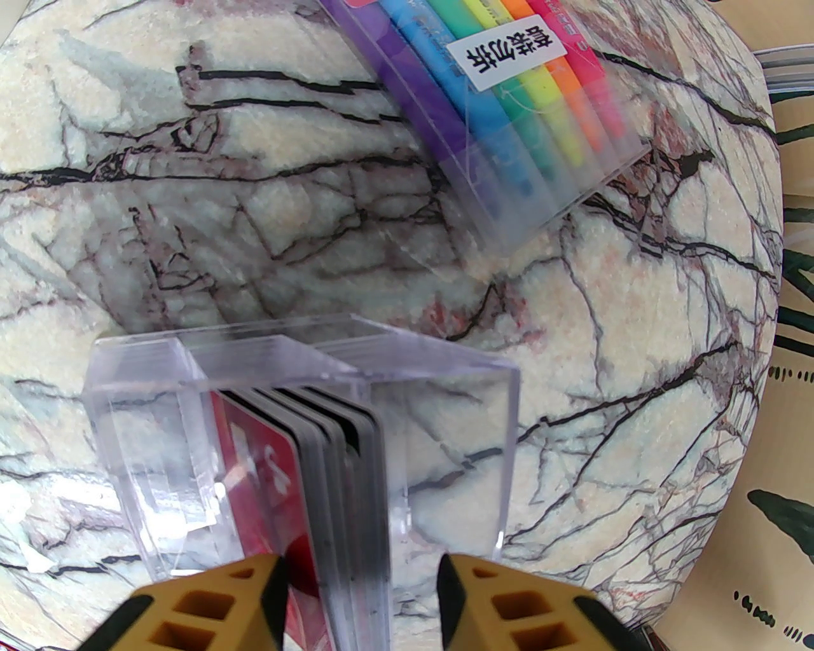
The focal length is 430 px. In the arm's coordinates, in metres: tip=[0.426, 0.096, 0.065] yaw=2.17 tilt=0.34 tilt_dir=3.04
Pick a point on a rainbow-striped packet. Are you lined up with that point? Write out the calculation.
Rainbow-striped packet: at (508, 95)
Where the gripper would land: (377, 541)
Gap right in the picture ≈ 0.059 m
Gap up in the picture ≈ 0.118 m
Picture right, in the arm's axes = (cos(yaw), sin(yaw)) = (cos(2.17), sin(2.17)) = (-0.564, 0.826)
Picture up, in the arm's axes = (-sin(yaw), cos(yaw)) = (-0.826, -0.564)
Move = gap right × picture right + gap up × picture up = 0.059 × (-0.564, 0.826) + 0.118 × (-0.826, -0.564) = (-0.131, -0.018) m
New position = tip + move = (0.426, 0.096) + (-0.131, -0.018) = (0.295, 0.078) m
Distance to move = √((-0.131)² + (-0.018)²) = 0.132 m
Lined up (within 0.02 m)? 0.132 ≥ 0.02, so no
